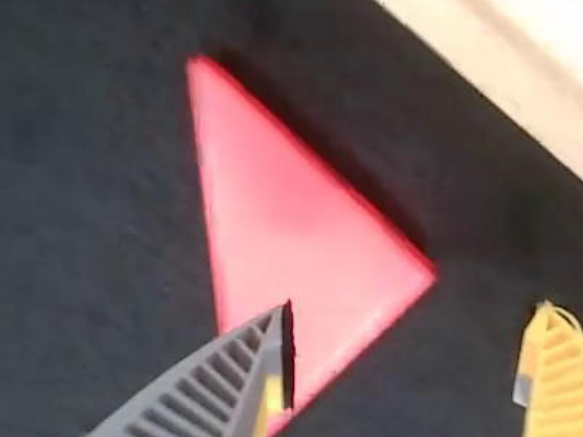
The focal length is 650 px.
**Is the point at x=429, y=111 or the point at x=32, y=206 the nearer one?**
The point at x=429, y=111

**How far does the point at x=566, y=137 lie from the point of view of this shot?**
13 centimetres

**Estimate the camera's range to the point at x=378, y=163.**
14 centimetres

